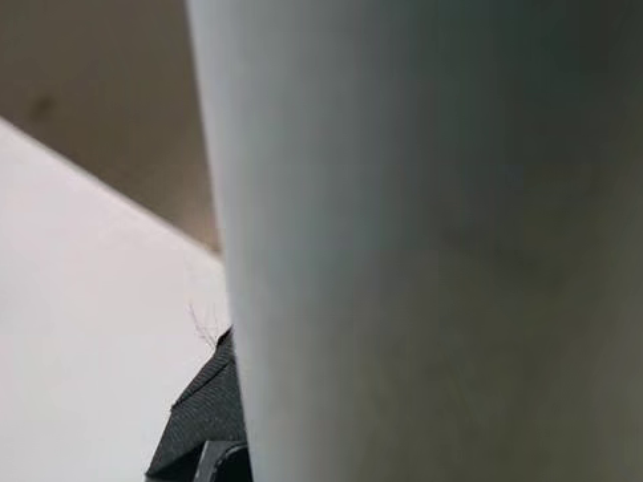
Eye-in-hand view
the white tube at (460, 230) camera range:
0.043 m
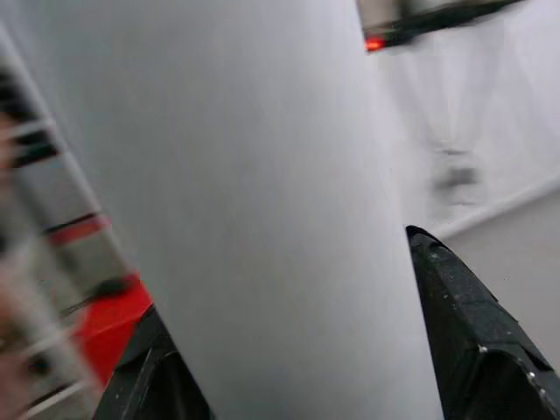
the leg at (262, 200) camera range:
0.053 m
